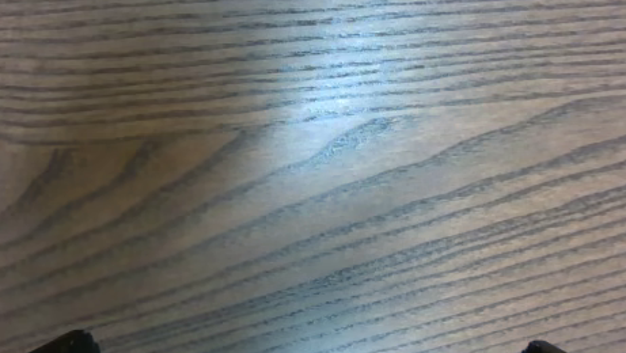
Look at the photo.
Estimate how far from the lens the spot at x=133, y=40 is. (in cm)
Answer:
15.1
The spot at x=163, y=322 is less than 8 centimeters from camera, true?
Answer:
No
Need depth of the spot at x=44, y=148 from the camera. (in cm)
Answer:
15.3
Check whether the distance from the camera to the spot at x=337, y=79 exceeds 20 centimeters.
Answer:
No
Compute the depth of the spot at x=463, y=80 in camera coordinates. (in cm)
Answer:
16.8
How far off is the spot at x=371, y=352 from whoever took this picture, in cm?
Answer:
18.1
